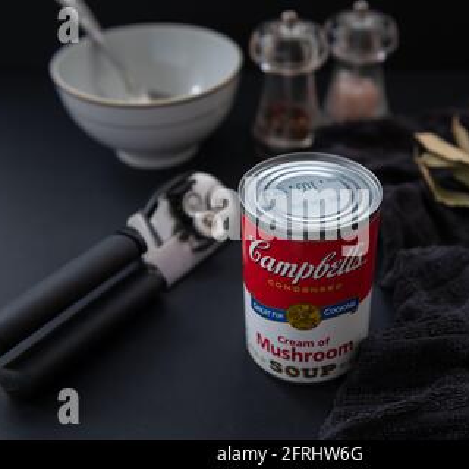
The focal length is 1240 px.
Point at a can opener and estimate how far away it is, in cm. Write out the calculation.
Pixel: (106, 285)
Edge pixels: (0, 370), (229, 191)
Size in pixels = sqrt((229 - 0)^2 + (370 - 191)^2) = 291 px
Physical size: about 15.6 cm
Depth = focal length * physical size / size in pixels = 1240 * 15.6 / 291 = 66.5 cm
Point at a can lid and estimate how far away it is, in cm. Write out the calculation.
Pixel: (309, 194)
Edge pixels: (239, 194), (381, 194)
Size in pixels = 381 - 239 = 142 px
Physical size: about 7.1 cm
Depth = focal length * physical size / size in pixels = 1240 * 7.1 / 142 = 62.0 cm
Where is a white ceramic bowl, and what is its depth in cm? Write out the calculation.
Pixel: (160, 71)
Edge pixels: (62, 97), (238, 81)
Size in pixels = sqrt((238 - 62)^2 + (97 - 81)^2) = 177 px
Physical size: about 11.6 cm
Depth = focal length * physical size / size in pixels = 1240 * 11.6 / 177 = 81.3 cm
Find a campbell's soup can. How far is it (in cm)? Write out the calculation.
Pixel: (307, 261)
Edge pixels: (304, 381), (312, 153)
Size in pixels = sqrt((312 - 304)^2 + (381 - 153)^2) = 228 px
Physical size: about 11.3 cm
Depth = focal length * physical size / size in pixels = 1240 * 11.3 / 228 = 61.5 cm
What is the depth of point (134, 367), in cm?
65.5
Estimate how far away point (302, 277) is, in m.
0.600
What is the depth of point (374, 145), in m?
0.813
